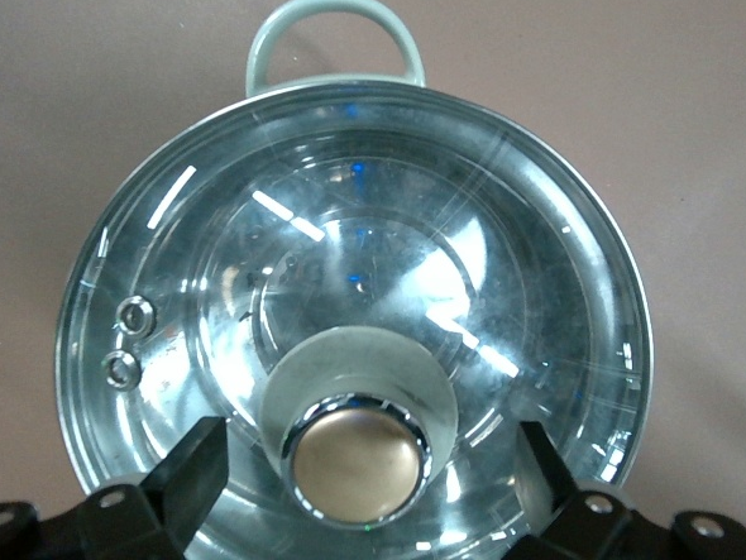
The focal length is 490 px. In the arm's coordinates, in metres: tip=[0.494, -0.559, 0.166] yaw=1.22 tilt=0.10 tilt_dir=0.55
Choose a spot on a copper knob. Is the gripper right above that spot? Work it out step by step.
Copper knob: pixel (358, 455)
Spot straight below the gripper: (372, 447)
Gap right in the image ≈ -0.004 m
Gap up in the image ≈ 0.011 m
Image right, in the arm's axes = (cos(yaw), sin(yaw)) = (cos(1.22), sin(1.22)) = (0.344, 0.939)
Image up, in the arm's axes = (-sin(yaw), cos(yaw)) = (-0.939, 0.344)
Move = gap right × image right + gap up × image up = -0.004 × (0.344, 0.939) + 0.011 × (-0.939, 0.344) = (-0.012, 0.000) m
Target = tip + move = (0.494, -0.559) + (-0.012, 0.000) = (0.482, -0.559) m
Distance to move = √((-0.012)² + 0.000²) = 0.012 m
Lined up (within 0.02 m)? 0.012 < 0.02, so yes
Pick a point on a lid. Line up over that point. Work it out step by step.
Lid: pixel (373, 245)
Spot straight below the gripper: (372, 447)
Gap right in the image ≈ 0.003 m
Gap up in the image ≈ 0.064 m
Image right, in the arm's axes = (cos(yaw), sin(yaw)) = (cos(1.22), sin(1.22)) = (0.344, 0.939)
Image up, in the arm's axes = (-sin(yaw), cos(yaw)) = (-0.939, 0.344)
Move = gap right × image right + gap up × image up = 0.003 × (0.344, 0.939) + 0.064 × (-0.939, 0.344) = (-0.059, 0.025) m
Target = tip + move = (0.494, -0.559) + (-0.059, 0.025) = (0.435, -0.534) m
Distance to move = √((-0.059)² + 0.025²) = 0.064 m
Lined up already (within 0.02 m)? 0.064 ≥ 0.02, so no
